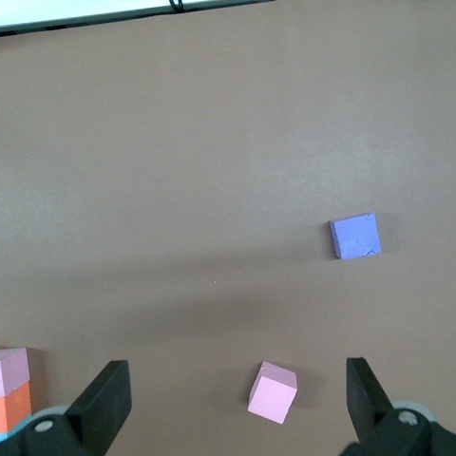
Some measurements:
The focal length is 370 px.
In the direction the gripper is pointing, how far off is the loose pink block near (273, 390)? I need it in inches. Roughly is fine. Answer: 15 inches
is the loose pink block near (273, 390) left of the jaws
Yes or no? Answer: no
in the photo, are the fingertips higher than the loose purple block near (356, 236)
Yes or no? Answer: no
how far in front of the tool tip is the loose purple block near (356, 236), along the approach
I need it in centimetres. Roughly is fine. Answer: 38 centimetres
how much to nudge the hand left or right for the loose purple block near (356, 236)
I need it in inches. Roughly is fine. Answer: right by 6 inches
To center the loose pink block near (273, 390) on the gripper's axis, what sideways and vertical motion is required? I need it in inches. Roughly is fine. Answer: right by 1 inch, down by 9 inches
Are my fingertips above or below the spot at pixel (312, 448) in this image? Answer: above
